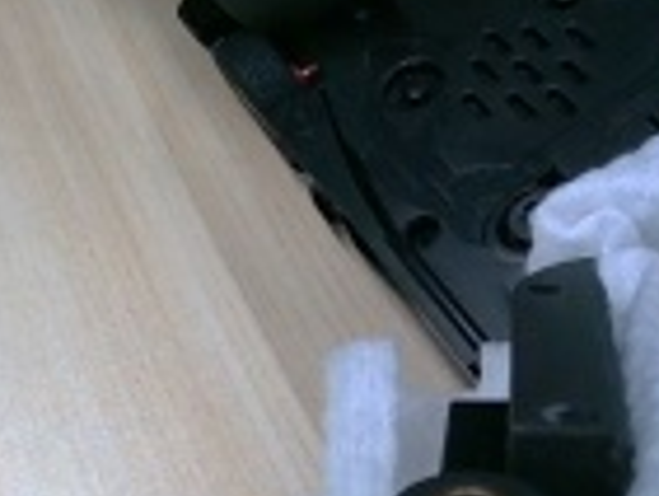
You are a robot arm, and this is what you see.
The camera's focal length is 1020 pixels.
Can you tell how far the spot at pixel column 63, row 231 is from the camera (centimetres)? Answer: Close to 17.2 centimetres.
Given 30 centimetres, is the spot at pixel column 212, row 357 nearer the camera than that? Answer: yes
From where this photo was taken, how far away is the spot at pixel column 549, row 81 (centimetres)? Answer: Roughly 15.1 centimetres from the viewpoint.
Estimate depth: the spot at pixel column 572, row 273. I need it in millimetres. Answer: It's roughly 96 millimetres from the lens.
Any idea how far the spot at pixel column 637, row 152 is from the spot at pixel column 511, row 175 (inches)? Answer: I get 0.9 inches.
